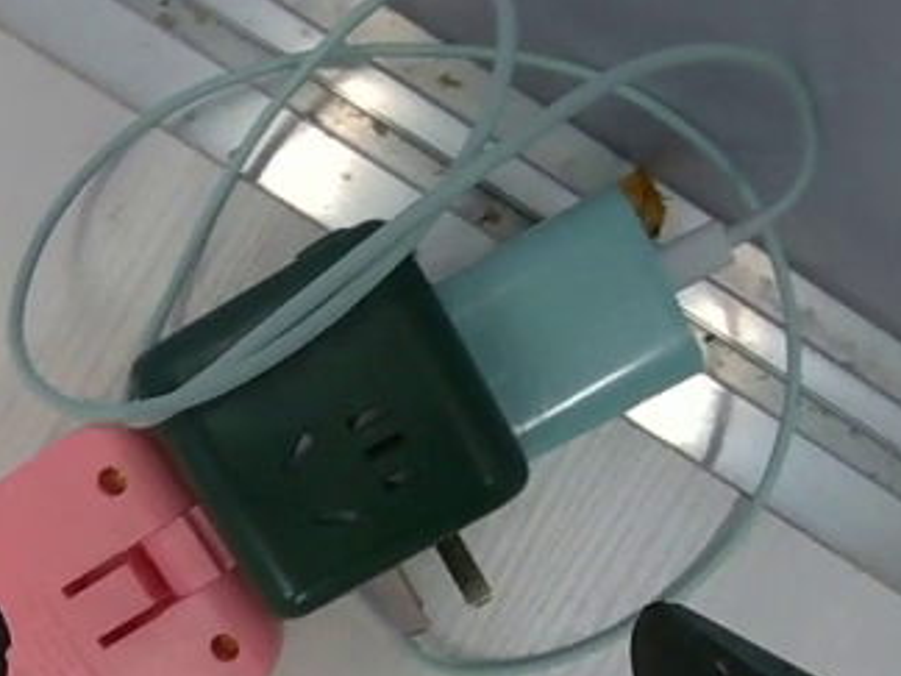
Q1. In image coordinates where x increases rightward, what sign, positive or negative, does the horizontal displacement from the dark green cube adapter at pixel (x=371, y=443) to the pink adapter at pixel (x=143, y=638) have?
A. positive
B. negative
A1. B

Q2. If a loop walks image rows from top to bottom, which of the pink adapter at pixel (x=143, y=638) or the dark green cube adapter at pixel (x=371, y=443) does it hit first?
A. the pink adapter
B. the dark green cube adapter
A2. B

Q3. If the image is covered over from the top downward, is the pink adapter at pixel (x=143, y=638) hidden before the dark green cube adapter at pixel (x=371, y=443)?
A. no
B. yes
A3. A

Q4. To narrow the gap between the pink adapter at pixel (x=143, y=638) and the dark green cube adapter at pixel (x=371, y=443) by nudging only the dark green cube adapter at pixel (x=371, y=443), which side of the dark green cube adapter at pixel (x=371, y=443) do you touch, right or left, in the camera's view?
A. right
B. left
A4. A

